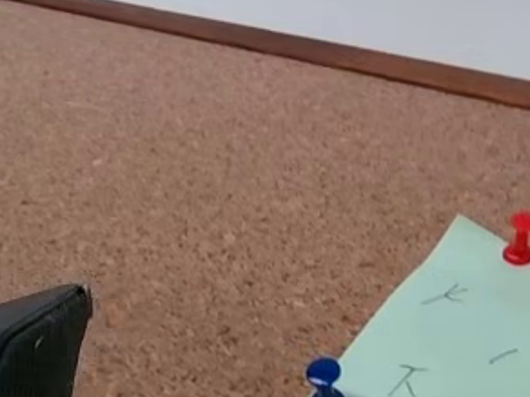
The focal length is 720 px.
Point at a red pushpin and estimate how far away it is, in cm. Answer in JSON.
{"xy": [523, 236], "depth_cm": 18.1}
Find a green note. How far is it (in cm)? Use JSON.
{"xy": [471, 359], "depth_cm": 15.6}
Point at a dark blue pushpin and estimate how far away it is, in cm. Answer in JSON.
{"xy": [322, 388], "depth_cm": 14.5}
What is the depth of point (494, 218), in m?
0.197
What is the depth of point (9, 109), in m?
0.269
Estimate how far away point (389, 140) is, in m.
0.234
